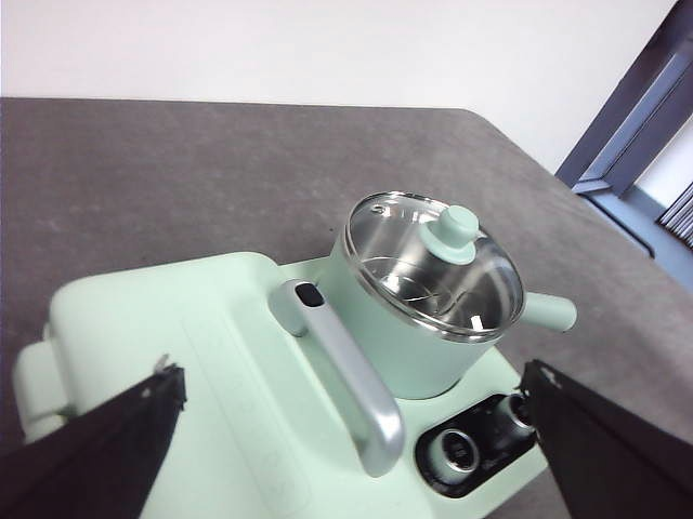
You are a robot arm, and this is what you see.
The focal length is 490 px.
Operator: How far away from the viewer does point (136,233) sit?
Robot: Depth: 49.3 cm.
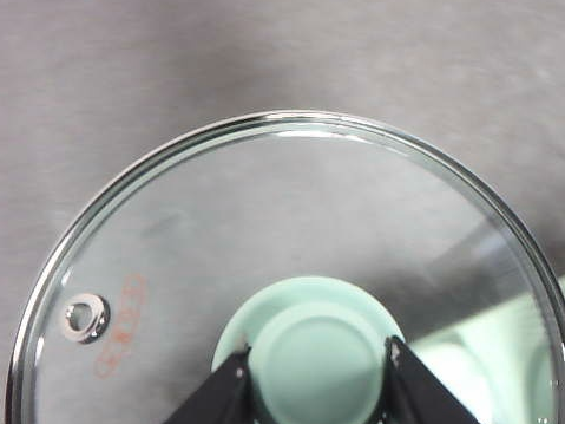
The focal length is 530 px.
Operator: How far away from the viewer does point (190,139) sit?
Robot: Depth: 16.1 cm.
